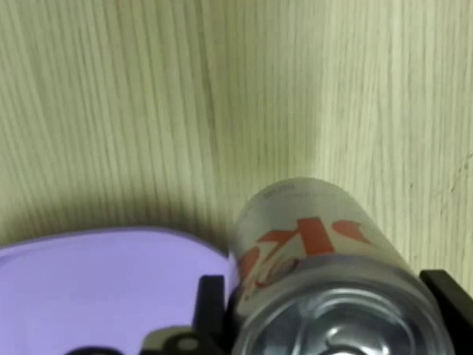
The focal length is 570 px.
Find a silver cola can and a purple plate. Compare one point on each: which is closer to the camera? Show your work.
Silver cola can: at (329, 280), depth ≈ 13.4 cm
Purple plate: at (88, 313), depth ≈ 33.0 cm
Depths: 13.4 < 33.0
Answer: silver cola can
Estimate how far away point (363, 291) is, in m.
0.133
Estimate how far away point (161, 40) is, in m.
0.268
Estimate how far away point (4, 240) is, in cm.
31.3
